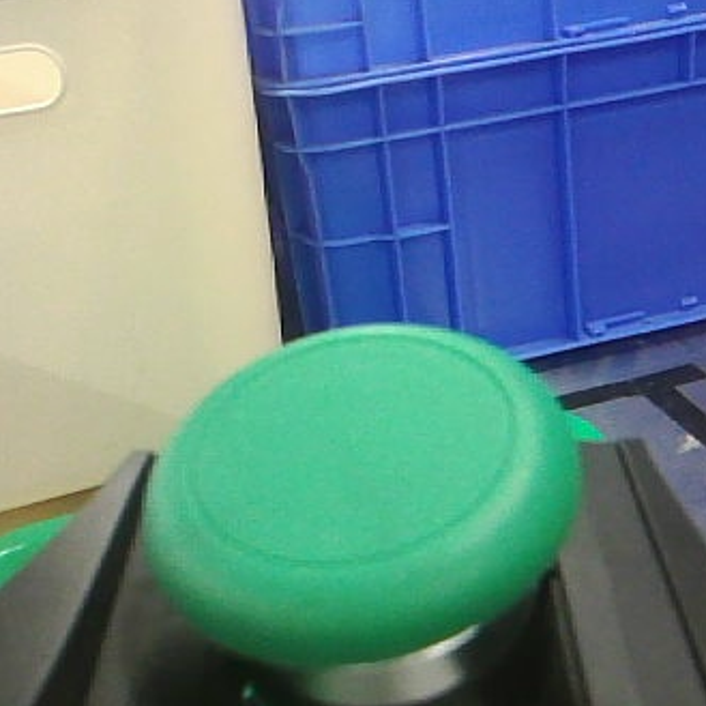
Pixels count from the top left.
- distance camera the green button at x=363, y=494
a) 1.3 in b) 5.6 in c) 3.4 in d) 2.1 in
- c
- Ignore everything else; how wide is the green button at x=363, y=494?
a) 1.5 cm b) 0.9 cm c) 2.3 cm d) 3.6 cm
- d
